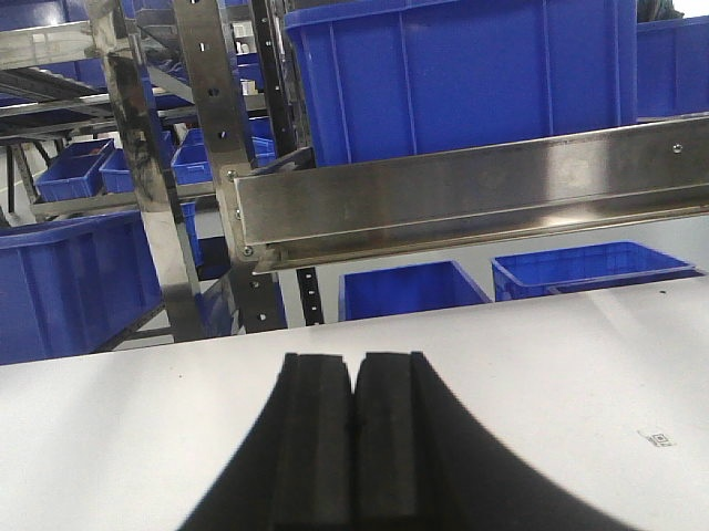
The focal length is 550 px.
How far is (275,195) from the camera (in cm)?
55.8

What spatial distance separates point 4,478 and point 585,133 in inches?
23.21

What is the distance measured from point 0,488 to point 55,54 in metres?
0.42

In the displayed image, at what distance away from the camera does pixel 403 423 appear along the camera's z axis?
9.0cm

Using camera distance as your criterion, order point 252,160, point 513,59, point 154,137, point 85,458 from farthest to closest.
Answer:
point 252,160 > point 154,137 > point 513,59 > point 85,458

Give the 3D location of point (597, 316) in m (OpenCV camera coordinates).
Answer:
(0.249, 0.069, 0.562)

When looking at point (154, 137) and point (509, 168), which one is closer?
point (509, 168)

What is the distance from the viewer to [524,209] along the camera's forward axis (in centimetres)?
58.5

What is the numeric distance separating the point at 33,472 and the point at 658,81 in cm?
110.2

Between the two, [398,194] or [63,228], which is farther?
[63,228]

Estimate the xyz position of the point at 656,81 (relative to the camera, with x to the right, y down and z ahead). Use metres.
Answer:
(0.553, -0.309, 1.008)

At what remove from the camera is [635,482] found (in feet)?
1.20

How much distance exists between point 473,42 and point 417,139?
0.11 m

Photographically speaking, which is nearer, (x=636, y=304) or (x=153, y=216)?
(x=636, y=304)

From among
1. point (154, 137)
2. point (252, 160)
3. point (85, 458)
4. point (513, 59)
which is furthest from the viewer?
point (252, 160)

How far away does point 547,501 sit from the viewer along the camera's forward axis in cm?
6.9

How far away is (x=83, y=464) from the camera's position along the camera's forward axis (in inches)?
17.30

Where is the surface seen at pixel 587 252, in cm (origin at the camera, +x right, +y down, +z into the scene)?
(68.2, 0.9, 160.6)

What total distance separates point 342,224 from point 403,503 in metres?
0.50

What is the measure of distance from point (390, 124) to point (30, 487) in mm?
437

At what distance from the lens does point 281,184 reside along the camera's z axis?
0.56m

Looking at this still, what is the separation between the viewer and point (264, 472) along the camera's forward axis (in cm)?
7.9

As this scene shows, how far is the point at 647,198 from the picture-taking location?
0.58 metres
